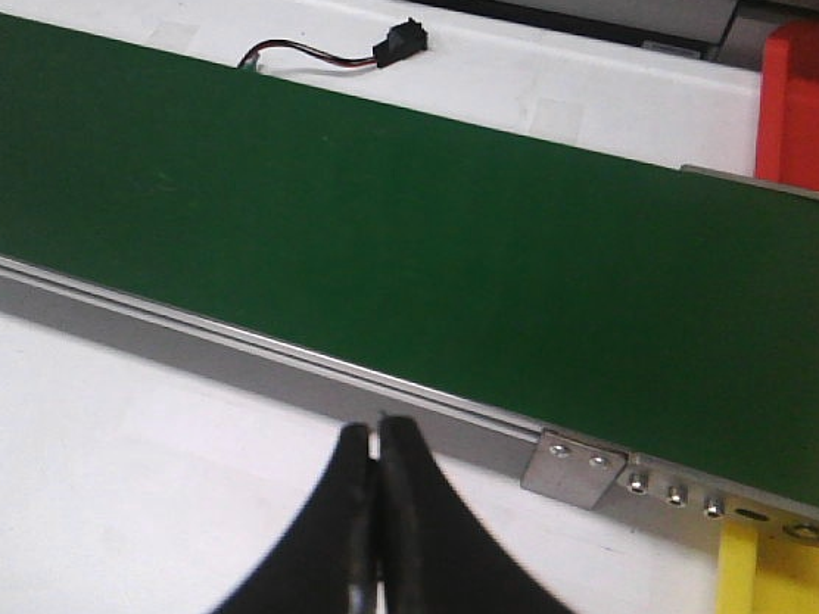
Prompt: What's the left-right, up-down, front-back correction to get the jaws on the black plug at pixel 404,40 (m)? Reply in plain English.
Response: Approximately 0.016 meters to the right, 0.050 meters up and 0.426 meters forward.

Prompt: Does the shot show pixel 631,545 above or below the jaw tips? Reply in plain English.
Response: In the shot, pixel 631,545 is below the jaw tips.

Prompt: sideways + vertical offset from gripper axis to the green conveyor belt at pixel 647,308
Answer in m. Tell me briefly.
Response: Shift 0.114 meters to the right and 0.051 meters down.

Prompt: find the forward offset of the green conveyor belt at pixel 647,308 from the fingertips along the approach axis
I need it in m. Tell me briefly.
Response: 0.194 meters ahead.

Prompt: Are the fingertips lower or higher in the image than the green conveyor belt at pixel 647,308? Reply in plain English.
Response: In the image, the fingertips appear lower than the green conveyor belt at pixel 647,308.

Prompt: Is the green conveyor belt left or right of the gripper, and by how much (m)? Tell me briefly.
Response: 0.114 meters to the right, approximately.

